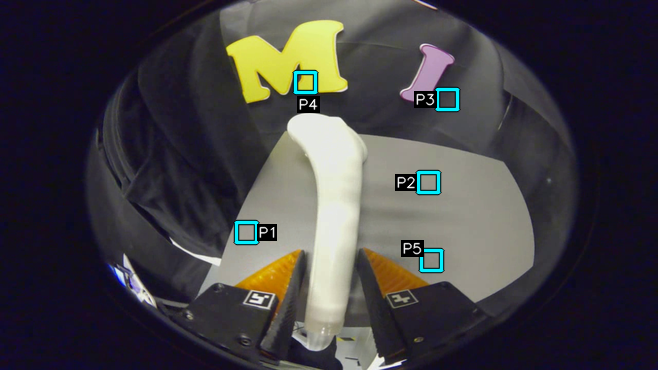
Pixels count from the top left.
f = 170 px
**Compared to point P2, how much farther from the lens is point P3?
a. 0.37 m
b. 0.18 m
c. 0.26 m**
b

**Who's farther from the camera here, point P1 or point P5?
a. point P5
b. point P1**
b

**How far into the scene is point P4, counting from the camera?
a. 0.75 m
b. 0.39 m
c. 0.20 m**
b

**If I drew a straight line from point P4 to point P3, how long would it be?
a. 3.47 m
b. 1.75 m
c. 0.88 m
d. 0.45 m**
d

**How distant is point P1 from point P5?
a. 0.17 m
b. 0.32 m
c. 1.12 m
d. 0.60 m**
a

